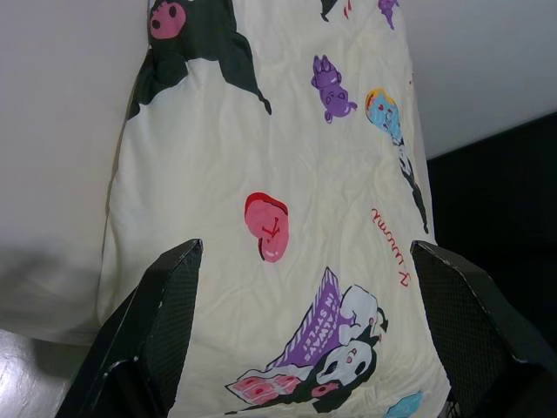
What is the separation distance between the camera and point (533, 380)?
0.063 metres

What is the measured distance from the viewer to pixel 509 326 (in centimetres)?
6.9

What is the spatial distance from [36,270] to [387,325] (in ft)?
1.519

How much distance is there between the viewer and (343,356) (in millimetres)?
436

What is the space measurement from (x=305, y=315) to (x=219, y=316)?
11.3cm

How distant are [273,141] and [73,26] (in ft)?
0.726

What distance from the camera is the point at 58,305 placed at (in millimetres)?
293

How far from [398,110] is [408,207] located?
0.759 ft

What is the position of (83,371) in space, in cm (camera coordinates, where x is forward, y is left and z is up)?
(6.3, 3.7, -3.2)

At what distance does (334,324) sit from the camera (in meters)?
0.421

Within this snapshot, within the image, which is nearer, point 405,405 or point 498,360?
point 498,360

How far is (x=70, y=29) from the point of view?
0.293m

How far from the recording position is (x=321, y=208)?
0.454 metres

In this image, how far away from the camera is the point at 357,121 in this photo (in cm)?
60.4

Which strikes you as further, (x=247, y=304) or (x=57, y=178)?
(x=247, y=304)

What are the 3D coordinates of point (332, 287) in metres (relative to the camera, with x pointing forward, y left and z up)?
(0.429, -0.066, -0.110)

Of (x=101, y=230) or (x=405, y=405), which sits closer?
(x=101, y=230)
